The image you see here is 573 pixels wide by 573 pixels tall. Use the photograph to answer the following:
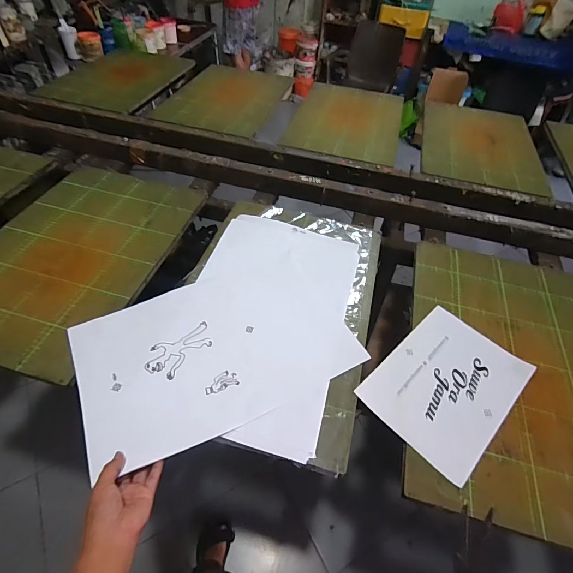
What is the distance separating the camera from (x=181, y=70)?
1493 mm

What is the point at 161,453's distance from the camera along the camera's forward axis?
516mm

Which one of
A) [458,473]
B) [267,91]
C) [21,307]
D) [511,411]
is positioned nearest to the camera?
[458,473]

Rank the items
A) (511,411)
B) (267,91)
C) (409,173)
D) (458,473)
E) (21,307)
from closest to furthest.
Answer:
(458,473)
(511,411)
(21,307)
(409,173)
(267,91)

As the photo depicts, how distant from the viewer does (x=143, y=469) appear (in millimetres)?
504

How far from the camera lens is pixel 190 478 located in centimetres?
128.1

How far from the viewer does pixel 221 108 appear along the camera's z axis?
130.6 cm

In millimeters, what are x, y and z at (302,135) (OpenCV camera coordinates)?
(55, -511, 1182)

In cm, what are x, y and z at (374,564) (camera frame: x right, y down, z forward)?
(29.0, 92.0, 115.5)

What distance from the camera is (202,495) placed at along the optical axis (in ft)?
4.17

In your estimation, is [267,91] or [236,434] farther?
[267,91]

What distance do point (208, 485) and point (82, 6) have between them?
8.782ft

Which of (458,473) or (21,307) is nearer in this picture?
(458,473)

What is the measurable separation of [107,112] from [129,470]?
1135 millimetres

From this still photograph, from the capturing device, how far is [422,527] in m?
1.15

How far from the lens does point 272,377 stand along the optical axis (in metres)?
0.63

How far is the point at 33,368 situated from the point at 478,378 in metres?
0.81

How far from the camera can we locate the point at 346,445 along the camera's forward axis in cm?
55.9

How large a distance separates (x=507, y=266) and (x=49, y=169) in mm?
1249

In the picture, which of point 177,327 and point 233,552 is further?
point 233,552

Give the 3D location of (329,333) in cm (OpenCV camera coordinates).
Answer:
(8.5, 9.3, 69.2)

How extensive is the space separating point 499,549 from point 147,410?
1339 mm

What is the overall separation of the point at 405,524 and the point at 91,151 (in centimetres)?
159.4
